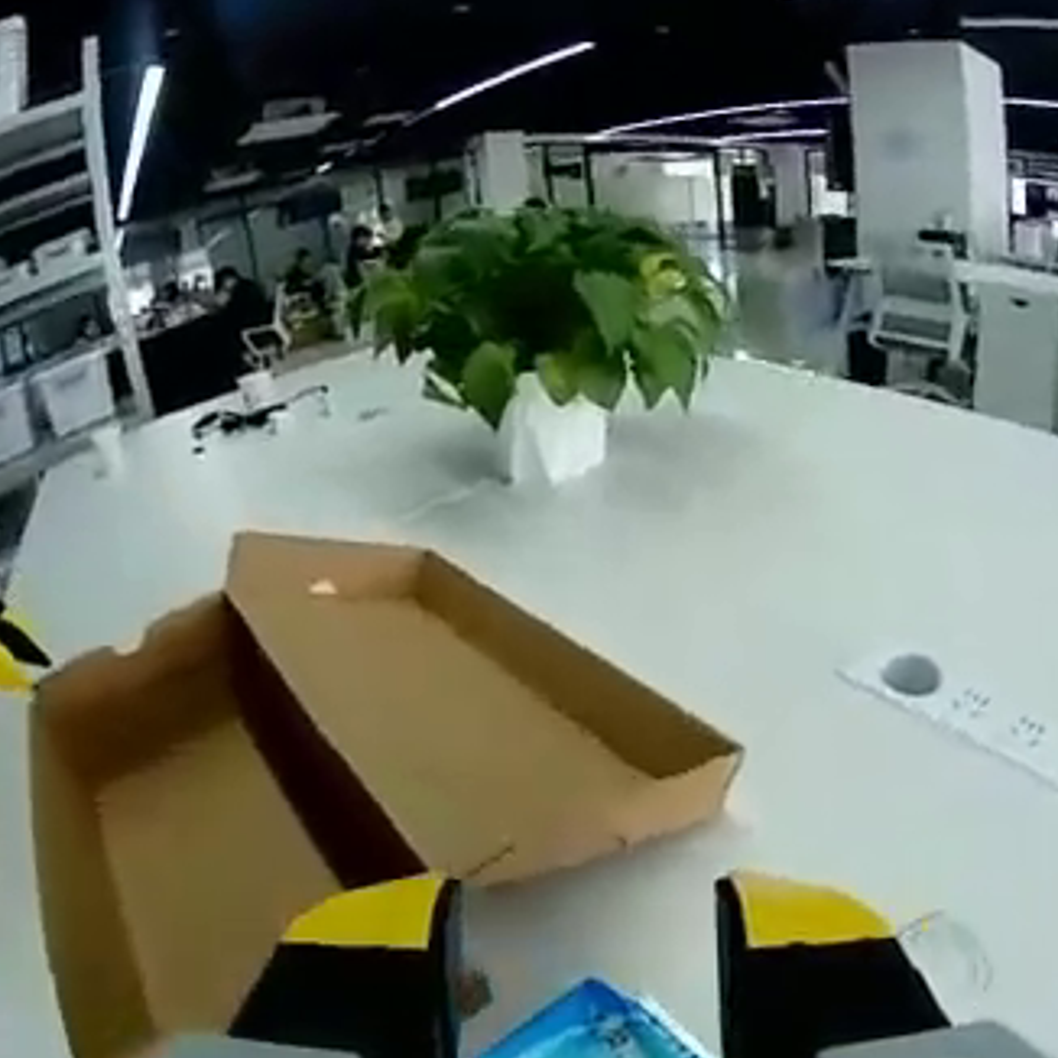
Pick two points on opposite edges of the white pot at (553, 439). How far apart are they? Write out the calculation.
Actual size ≈ 11.2 cm
Edge pixels: (501, 428), (605, 428)
Size in the image = 605 - 501 = 104 px
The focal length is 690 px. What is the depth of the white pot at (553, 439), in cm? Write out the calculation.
Distance = focal length × actual size / size in the image = 690 × 11.2 / 104 = 74.3 cm
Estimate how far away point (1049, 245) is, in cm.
380.3
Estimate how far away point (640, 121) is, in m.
5.342
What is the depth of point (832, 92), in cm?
440.7
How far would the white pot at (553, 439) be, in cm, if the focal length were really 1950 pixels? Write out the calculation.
Distance = focal length × actual size / size in the image = 1950 × 11.2 / 104 = 210.0 cm
